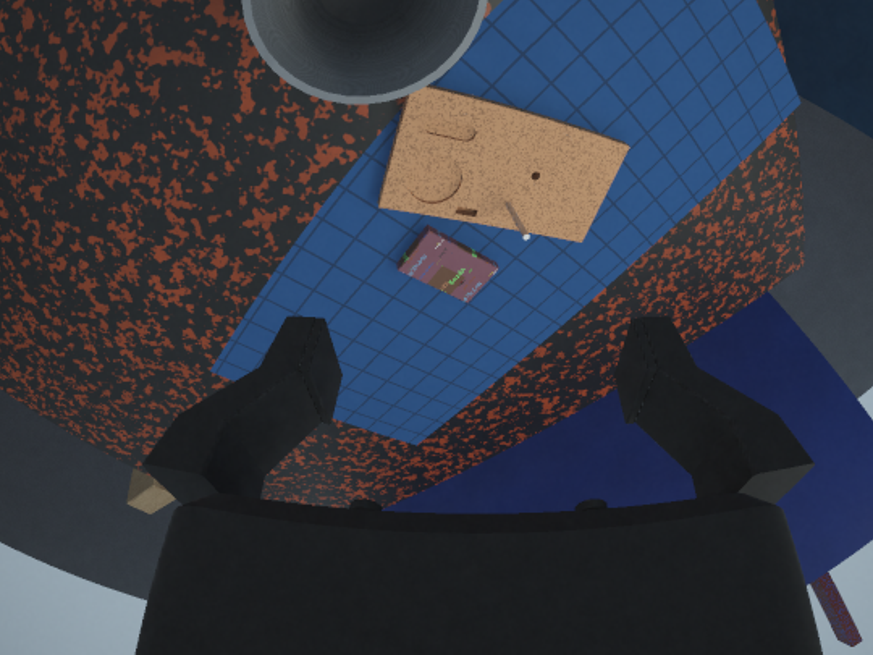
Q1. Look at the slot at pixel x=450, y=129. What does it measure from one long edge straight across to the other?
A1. 1.1 cm.

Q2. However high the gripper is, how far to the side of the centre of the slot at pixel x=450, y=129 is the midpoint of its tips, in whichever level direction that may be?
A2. 3.4 cm.

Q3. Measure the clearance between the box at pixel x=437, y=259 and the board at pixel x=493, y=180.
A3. 1.1 cm.

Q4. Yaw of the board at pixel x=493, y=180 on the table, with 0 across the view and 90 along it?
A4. 16°.

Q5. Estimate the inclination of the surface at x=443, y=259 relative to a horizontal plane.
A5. 0°.

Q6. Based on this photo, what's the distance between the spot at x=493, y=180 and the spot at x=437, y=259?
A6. 7.1 cm.

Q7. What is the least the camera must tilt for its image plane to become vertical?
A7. 45°.

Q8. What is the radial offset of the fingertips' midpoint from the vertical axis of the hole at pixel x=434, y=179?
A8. 5.5 cm.

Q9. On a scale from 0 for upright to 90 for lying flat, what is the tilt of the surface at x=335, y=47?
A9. 6°.

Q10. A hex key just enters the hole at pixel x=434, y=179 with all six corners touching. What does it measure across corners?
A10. 3.6 cm.

